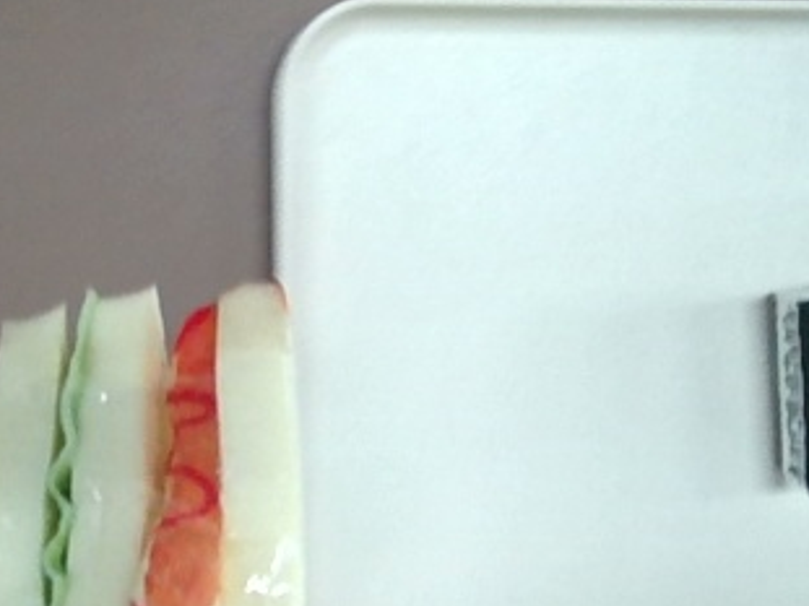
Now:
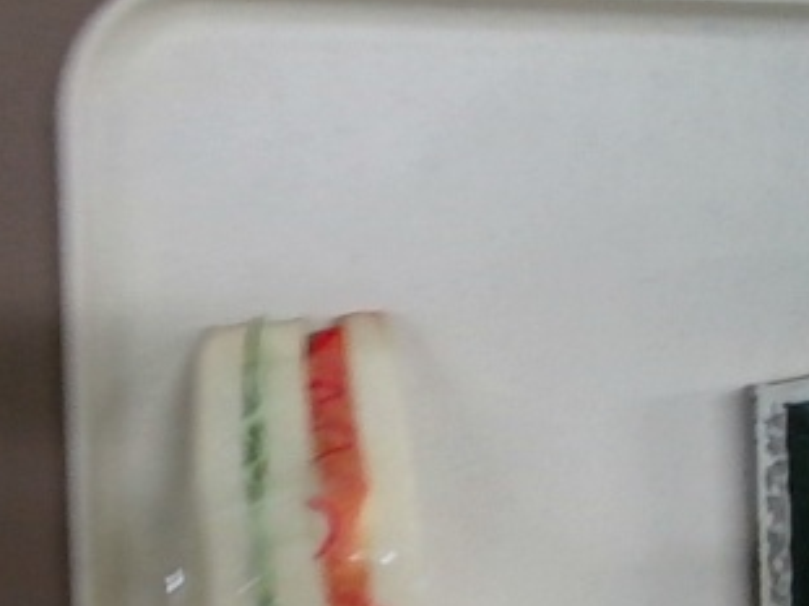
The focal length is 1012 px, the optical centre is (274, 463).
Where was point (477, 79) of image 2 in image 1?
[568, 70]
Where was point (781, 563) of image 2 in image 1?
[797, 425]
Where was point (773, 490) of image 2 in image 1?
[790, 370]
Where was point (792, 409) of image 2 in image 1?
[802, 306]
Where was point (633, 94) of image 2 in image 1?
[682, 79]
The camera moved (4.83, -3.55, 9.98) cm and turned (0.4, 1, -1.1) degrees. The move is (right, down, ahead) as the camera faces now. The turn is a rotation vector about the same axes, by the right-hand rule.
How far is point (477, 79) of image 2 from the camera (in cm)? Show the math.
Same point in image 1: (568, 70)
Lens distortion: small
Without the rotation = (568, 70) rotated by (-0.4, -1, 1.1) degrees = (556, 86)
Parallax in x = 556 - 477 = 79 px
Pixels from centre = 556 - 274 = 282 px
Depth = (focal length * move right - pixels from centre * move ahead) / parallax = (1012 * 4.83 - 282 * 9.98) / 79 = (4887.96 - 2814.36) / 79 = 2073.6 / 79 = 26.2 cm
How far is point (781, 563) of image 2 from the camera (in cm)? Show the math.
Same point in image 1: (797, 425)
Lens distortion: small
Without the rotation = (797, 425) rotated by (-0.4, -1, 1.1) degrees = (775, 442)
Parallax in y = 442 - 563 = -121 px
Pixels from centre = 442 - 463 = -21 px
Depth = (focal length * move down - pixels from centre * move ahead) / parallax = (1012 * (-3.55) - (-21) * 9.98) / (-121) = (-3592.6 - (-209.58)) / (-121) = -3383.02 / (-121) = 28.0 cm
